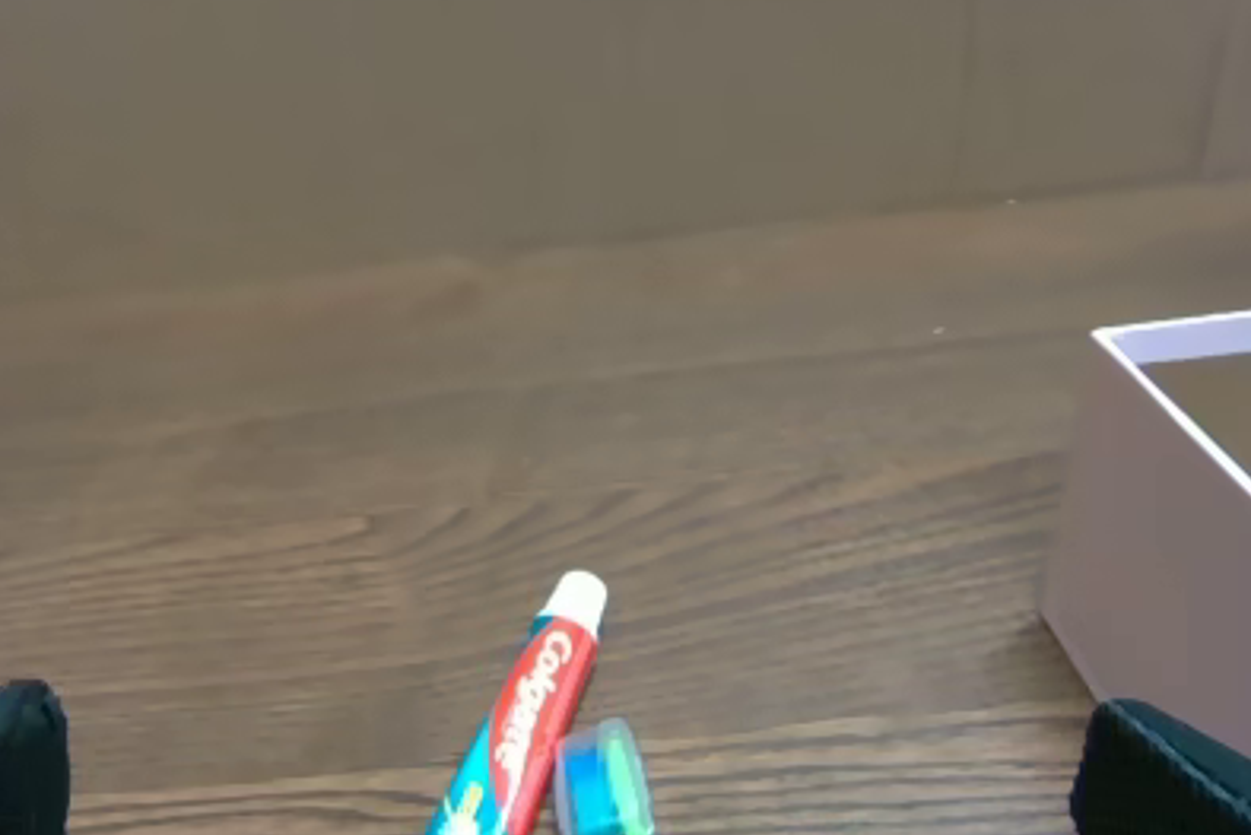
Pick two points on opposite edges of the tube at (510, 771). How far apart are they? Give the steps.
True size ≈ 2.3 cm
Edges: (470, 750), (546, 790)
Size in the image = √((546 - 470)² + (790 - 750)²) = 86 px
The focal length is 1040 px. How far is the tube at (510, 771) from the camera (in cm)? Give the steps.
Depth = focal length × true size / size in the image = 1040 × 2.3 / 86 = 27.8 cm
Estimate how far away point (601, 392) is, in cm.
46.6
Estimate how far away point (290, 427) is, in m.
0.467
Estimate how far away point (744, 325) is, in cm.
50.7
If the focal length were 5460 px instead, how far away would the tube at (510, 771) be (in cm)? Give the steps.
Depth = focal length × true size / size in the image = 5460 × 2.3 / 86 = 146.0 cm
